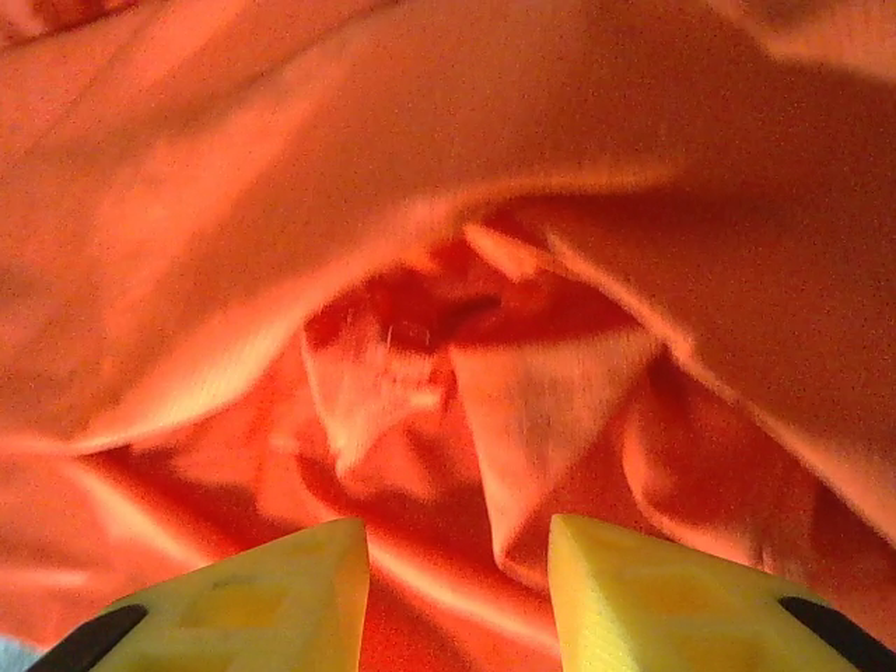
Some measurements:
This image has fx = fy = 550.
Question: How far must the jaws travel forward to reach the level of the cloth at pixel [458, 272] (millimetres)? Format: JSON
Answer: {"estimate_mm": 57}

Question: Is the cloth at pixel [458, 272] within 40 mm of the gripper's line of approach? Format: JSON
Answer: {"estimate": true}

